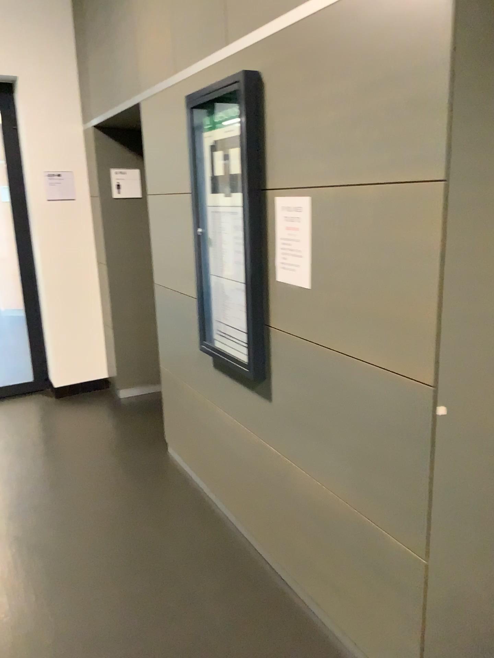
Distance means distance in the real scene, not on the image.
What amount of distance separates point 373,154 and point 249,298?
2.67 ft

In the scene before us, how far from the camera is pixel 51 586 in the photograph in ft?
7.52

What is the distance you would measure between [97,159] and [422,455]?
3.41 meters

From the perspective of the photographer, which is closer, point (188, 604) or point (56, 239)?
point (188, 604)

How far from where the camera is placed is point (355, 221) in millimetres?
1568

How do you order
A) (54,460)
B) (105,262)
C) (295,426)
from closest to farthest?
(295,426) → (54,460) → (105,262)

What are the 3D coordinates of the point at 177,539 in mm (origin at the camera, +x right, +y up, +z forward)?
(-321, -1024, 2572)

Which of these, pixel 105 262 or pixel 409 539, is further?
pixel 105 262

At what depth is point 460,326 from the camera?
135 centimetres

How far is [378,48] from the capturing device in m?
1.39

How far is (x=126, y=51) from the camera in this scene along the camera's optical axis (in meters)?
3.10

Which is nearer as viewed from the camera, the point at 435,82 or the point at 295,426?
the point at 435,82

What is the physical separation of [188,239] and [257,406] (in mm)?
905

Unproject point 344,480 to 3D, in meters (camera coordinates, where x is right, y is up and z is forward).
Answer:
(0.32, -0.52, 1.78)

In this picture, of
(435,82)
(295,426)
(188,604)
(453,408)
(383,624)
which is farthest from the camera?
(188,604)

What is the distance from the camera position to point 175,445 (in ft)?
10.7

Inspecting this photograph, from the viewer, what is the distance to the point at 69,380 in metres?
4.52

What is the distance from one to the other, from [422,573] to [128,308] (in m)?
3.25

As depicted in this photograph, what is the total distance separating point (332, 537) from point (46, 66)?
3794mm

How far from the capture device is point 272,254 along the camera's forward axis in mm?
1987

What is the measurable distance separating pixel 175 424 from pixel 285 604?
130 cm

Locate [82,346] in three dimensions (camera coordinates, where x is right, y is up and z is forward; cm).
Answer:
(-134, -21, 450)

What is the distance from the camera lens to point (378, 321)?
5.07ft
